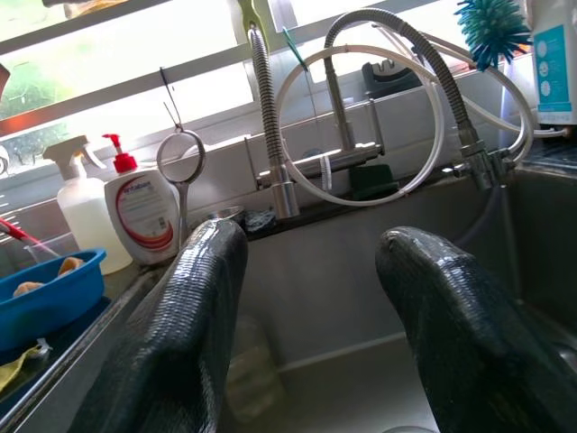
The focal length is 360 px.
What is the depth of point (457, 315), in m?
0.062
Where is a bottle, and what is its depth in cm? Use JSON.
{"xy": [141, 202], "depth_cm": 50.2}
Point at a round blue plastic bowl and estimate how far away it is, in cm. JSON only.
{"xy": [32, 315], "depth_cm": 35.2}
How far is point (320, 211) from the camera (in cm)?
51.8
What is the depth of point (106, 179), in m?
0.519
